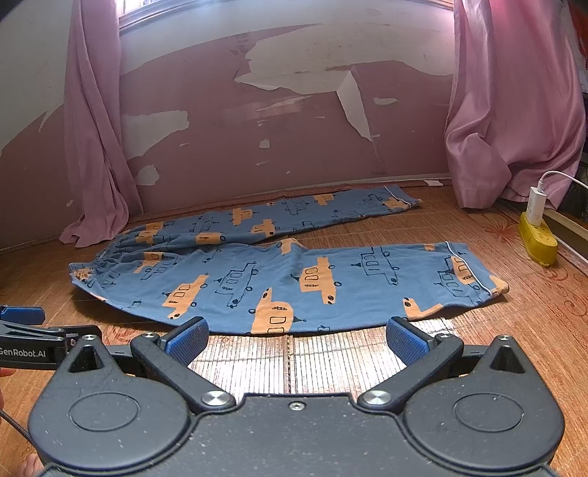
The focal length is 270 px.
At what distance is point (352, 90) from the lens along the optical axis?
0.599 meters

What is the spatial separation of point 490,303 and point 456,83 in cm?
59.1

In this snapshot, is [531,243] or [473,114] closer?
[531,243]

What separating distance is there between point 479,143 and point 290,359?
574 millimetres

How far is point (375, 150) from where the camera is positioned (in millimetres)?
674

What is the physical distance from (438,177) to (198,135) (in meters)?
0.658

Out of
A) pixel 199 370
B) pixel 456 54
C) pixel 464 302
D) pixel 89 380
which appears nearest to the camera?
pixel 89 380

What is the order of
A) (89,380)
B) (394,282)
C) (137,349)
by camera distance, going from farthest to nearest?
1. (394,282)
2. (137,349)
3. (89,380)

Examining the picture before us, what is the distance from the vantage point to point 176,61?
1.733 ft

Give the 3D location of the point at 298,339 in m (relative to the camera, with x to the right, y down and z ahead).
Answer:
(-0.002, 0.081, 0.249)

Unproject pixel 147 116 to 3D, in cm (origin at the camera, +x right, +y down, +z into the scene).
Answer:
(-40.9, -36.9, 59.0)

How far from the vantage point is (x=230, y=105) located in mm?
603

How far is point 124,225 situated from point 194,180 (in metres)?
0.222

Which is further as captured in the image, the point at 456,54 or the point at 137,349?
the point at 456,54

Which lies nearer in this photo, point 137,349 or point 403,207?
point 137,349

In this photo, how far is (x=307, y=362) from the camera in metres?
0.224

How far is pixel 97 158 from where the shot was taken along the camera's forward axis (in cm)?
54.8

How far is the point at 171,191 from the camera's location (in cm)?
68.8

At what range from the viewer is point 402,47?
541mm

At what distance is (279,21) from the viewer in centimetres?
50.3

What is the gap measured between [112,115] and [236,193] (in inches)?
16.78

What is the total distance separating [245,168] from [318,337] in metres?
0.547

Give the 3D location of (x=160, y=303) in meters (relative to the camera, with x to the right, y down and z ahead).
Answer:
(-0.170, 0.062, 0.301)
